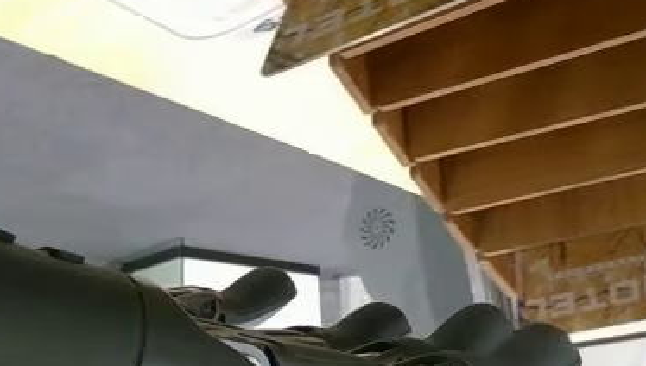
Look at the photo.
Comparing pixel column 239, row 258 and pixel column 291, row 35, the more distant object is pixel column 239, row 258.
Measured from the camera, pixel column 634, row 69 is 19 cm away.
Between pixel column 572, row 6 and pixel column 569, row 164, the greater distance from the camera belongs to pixel column 569, row 164.
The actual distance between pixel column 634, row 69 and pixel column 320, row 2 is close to 9 cm.
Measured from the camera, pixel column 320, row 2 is 16 cm away.
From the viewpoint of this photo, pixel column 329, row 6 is 16 cm away.
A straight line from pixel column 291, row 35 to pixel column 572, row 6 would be 8 cm long.
